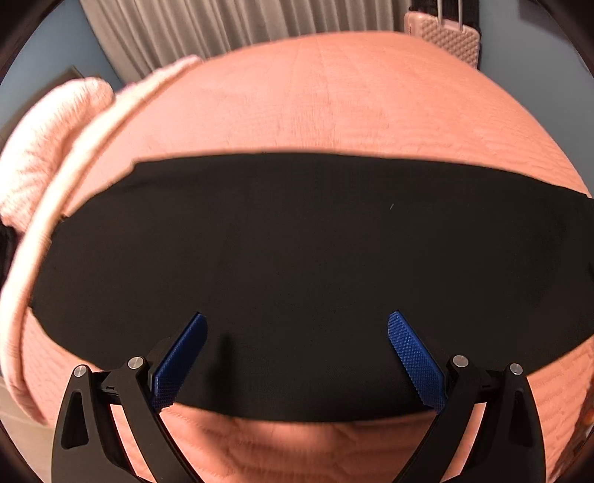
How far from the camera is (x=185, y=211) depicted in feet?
0.58

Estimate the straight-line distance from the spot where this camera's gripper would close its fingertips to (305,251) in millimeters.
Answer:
34

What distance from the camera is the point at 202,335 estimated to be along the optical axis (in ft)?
0.34

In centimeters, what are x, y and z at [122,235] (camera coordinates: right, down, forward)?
(-17.6, -1.2, 18.1)

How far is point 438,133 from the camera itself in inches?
8.44

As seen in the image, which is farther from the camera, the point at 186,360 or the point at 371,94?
the point at 371,94

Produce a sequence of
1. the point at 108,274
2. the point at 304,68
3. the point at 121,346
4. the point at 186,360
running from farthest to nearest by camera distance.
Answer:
the point at 304,68 → the point at 108,274 → the point at 121,346 → the point at 186,360

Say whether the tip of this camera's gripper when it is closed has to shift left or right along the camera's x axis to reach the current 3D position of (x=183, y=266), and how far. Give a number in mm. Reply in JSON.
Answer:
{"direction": "left", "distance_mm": 82}

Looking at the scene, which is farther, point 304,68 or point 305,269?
point 304,68

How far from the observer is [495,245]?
0.404 ft

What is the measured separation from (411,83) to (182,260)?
17.32 inches

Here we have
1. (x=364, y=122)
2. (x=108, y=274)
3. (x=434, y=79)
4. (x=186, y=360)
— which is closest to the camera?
(x=186, y=360)

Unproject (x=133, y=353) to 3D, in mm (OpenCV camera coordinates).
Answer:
(-116, 74, 118)

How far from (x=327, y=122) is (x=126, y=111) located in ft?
2.53

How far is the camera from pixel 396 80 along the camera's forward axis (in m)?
0.30

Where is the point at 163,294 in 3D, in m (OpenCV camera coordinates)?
(-0.096, 0.033, 0.141)

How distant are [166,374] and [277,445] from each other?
87 millimetres

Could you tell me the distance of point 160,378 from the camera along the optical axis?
60 millimetres

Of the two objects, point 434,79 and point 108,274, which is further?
point 434,79

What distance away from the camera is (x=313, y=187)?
0.16 m

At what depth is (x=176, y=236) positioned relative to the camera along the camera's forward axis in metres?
0.17

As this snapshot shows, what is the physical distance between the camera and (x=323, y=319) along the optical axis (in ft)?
0.39

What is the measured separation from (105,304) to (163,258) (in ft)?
0.25

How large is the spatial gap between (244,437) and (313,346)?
0.08 meters

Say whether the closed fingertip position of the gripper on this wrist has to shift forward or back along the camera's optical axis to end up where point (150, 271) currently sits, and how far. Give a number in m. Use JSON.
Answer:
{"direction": "forward", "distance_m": 0.022}

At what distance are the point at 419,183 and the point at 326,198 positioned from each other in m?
0.08

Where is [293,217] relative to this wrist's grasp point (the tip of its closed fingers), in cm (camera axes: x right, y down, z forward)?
(-0.3, -5.5, 2.2)
